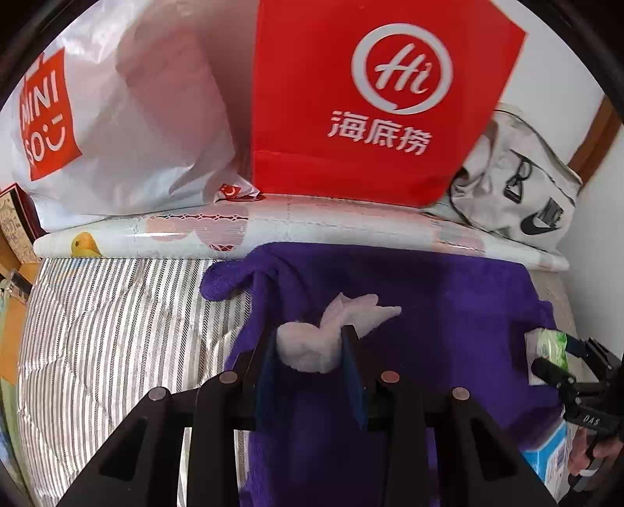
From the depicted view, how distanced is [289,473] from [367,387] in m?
0.099

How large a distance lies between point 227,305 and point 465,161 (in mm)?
304

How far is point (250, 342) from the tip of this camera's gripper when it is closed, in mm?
34

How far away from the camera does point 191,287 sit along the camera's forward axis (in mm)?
178

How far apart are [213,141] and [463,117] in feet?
0.753

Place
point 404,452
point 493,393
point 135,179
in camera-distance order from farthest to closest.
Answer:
1. point 493,393
2. point 135,179
3. point 404,452

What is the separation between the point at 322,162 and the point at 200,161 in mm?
109

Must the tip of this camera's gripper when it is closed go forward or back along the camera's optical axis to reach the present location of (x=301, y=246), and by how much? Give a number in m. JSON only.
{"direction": "forward", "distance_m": 0.038}

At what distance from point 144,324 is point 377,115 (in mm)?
255

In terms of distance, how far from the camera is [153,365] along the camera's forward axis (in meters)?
0.142

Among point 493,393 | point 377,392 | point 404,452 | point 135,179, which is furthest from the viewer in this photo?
point 493,393

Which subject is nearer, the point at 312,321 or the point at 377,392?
the point at 377,392

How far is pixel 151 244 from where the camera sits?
16.0 centimetres

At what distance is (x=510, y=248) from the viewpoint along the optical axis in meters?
0.227

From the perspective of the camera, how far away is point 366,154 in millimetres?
199

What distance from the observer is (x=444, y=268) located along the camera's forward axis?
0.197 m

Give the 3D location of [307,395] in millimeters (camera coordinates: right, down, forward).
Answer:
(-1, 83, 145)

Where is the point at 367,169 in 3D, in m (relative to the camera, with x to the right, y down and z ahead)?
(0.058, -0.098, 0.214)

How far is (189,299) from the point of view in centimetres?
17.3

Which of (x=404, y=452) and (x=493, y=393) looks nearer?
(x=404, y=452)

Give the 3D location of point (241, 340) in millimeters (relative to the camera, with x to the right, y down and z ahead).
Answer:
(-39, 41, 134)

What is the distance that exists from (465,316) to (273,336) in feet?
0.647

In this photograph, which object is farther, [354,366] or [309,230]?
[309,230]

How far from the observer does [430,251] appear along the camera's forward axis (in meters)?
0.191

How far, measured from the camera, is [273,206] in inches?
7.47

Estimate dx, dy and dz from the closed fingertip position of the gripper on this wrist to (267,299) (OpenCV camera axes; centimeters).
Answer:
(-2.5, -1.7, 1.8)

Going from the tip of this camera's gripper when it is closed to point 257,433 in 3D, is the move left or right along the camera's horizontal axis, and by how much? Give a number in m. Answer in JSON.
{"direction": "left", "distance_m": 0.027}
